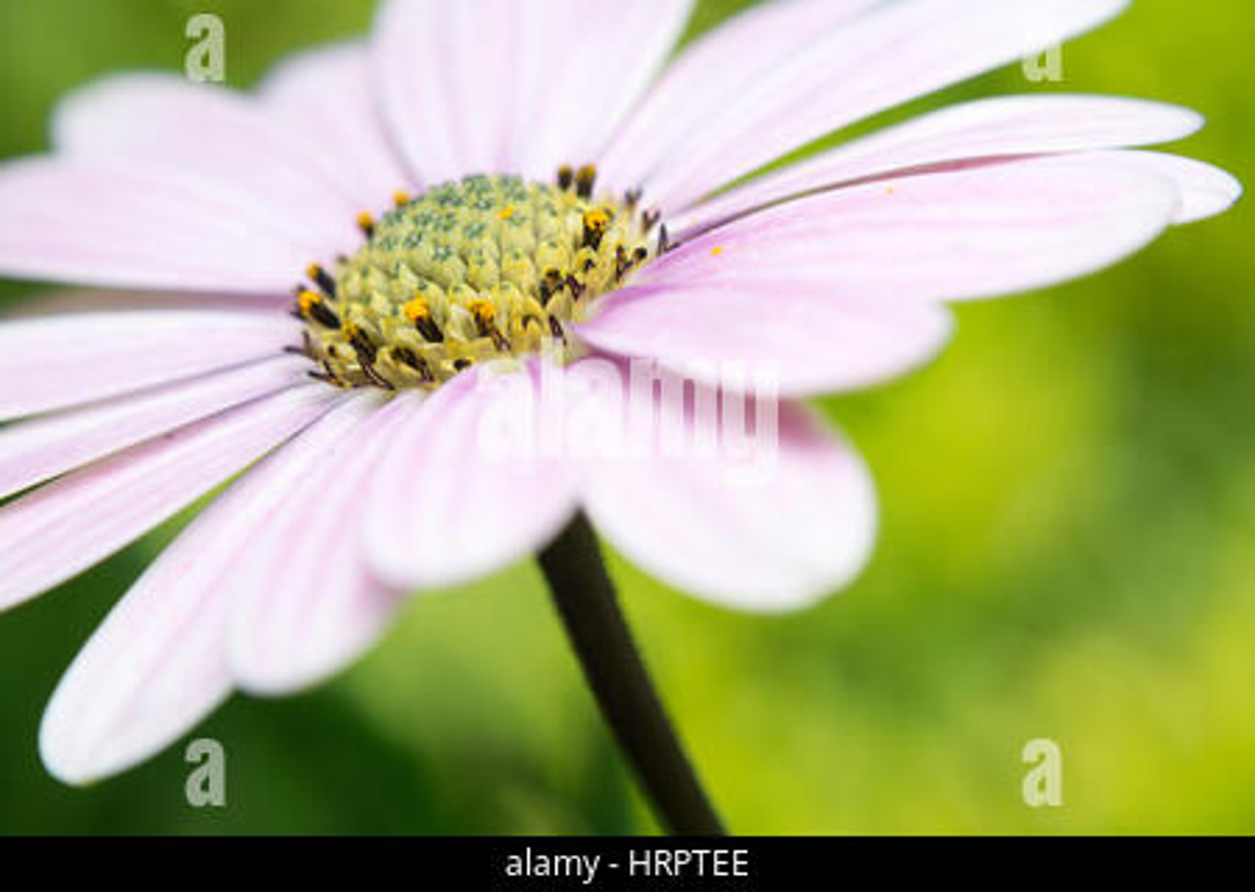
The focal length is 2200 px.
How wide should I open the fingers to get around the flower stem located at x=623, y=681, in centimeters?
About 0.2 cm across.

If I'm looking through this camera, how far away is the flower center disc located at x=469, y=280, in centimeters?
That's 9.5 cm.

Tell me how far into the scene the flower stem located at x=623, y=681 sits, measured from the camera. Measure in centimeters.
Its depth is about 8.2 cm.

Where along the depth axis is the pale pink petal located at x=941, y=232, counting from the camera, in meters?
The camera is 0.077 m from the pale pink petal located at x=941, y=232.

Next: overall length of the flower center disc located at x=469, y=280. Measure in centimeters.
It's 1.6 cm long.

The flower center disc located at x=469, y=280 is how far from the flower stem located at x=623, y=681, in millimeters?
My estimate is 22 mm.

